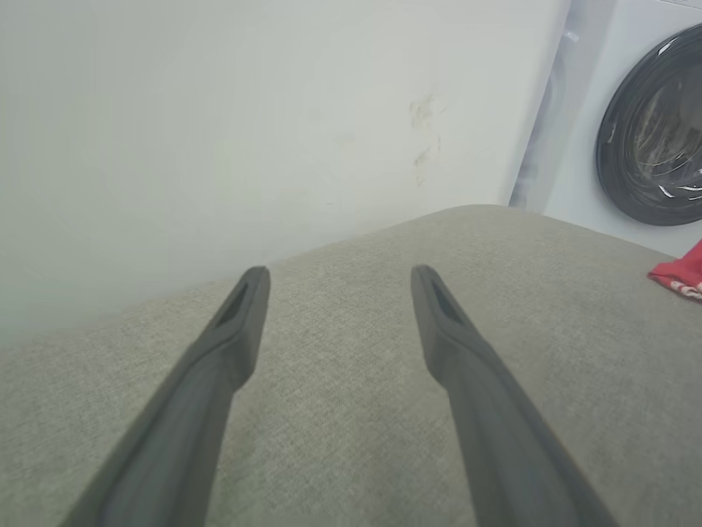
<question>How far away from the viewer does the point at column 148, row 104 sit in inches? A rough figure will do. Answer in JSON.</question>
<answer>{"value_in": 13}</answer>
<question>Would the point at column 152, row 197 be farther from the viewpoint than the point at column 2, row 183? Answer in JSON.</question>
<answer>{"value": true}</answer>
<question>Depth estimate for the point at column 137, row 220, please. (Unit: inches) A rough figure will do. Answer in JSON.</question>
<answer>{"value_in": 15}</answer>
<question>Would you say the point at column 539, row 279 is behind the point at column 635, row 146, depth-wise, from the camera's view? Answer in JSON.</question>
<answer>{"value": false}</answer>
<question>How far does the point at column 682, row 310 lie from the point of view of this shot in inches? A rough figure will do. Answer in JSON.</question>
<answer>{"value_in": 11}</answer>
